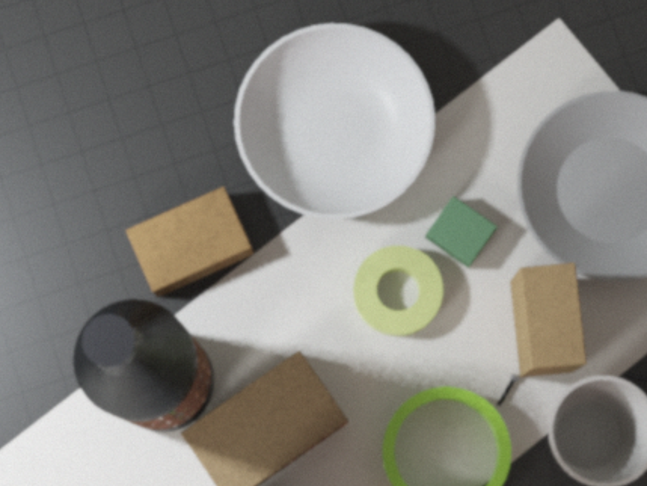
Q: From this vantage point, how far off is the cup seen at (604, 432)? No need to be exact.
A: Roughly 1.2 m from the viewpoint.
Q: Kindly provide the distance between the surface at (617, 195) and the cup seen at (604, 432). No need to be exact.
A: I'd say 0.2 m.
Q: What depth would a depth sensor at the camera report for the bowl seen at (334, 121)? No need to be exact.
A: Estimated at 1.3 m.
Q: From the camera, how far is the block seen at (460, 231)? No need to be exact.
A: About 1.3 m.
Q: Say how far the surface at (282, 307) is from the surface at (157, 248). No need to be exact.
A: I'd say 0.1 m.
